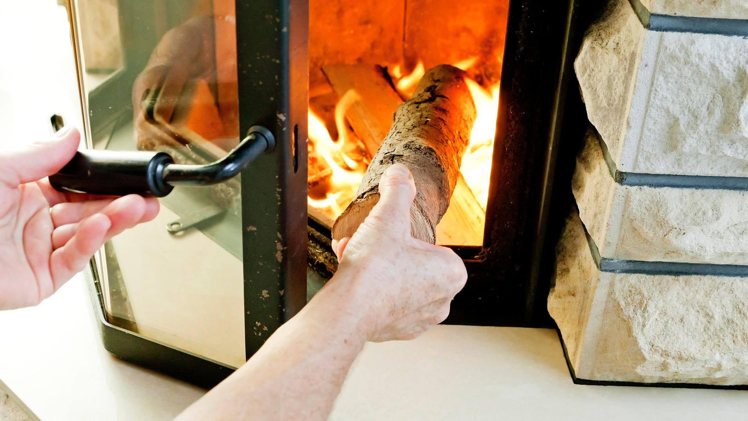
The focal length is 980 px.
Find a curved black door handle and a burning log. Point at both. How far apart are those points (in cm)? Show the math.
Curved black door handle: at (155, 168), depth ≈ 73.6 cm
Burning log: at (420, 152), depth ≈ 109.2 cm
Gap across the image ≈ 22.0 cm
Depth gap = 109.2 − 73.6 = 35.6 cm
Distance = √(gap across the image² + depth gap²) = √(22.0² + 35.6²) = 41.8 cm
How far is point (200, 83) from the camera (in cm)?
84.5
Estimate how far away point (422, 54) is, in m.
1.428
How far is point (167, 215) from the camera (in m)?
0.944
